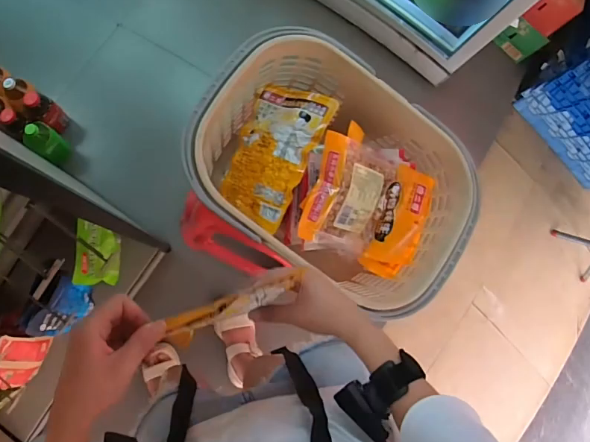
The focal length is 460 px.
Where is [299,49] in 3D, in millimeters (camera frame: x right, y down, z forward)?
(18, -262, 671)

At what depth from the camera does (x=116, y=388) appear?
1.036 feet

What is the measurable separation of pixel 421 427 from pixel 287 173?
0.417 m

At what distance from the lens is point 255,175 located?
709 mm

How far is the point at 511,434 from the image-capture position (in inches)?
66.55

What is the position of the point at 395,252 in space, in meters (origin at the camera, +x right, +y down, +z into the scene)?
(0.168, 0.047, 0.752)

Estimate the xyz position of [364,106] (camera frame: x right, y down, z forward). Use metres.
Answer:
(0.120, -0.189, 0.737)

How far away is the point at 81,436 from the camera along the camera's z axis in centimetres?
30.2

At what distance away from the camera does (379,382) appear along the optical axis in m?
0.418

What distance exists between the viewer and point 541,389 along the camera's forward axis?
1717 mm

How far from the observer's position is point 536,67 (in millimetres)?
1534

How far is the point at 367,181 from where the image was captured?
68.1cm

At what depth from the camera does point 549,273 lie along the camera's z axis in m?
1.721
